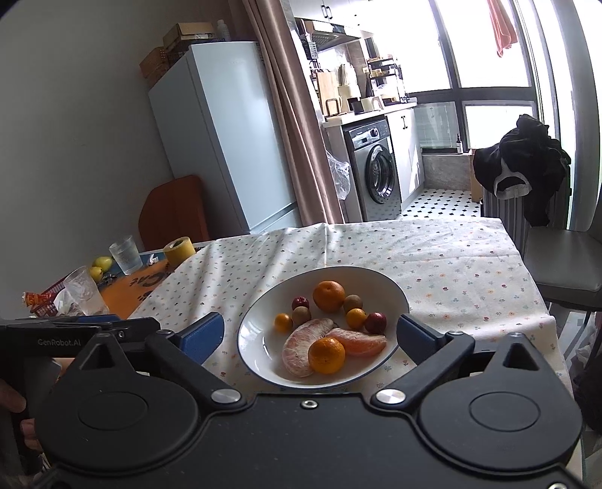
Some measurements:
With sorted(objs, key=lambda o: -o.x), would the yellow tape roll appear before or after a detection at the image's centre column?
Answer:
After
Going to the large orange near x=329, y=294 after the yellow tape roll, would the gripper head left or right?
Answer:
Right
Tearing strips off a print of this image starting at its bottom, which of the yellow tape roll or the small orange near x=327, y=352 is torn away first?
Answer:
The small orange
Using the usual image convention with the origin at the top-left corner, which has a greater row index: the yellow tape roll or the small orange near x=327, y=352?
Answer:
The small orange
